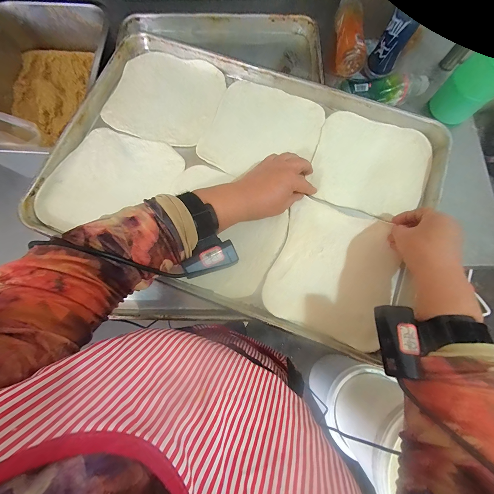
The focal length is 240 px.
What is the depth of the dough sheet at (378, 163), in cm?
40.5
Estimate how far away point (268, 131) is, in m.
0.42
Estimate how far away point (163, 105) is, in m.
0.43
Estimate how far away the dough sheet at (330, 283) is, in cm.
36.6
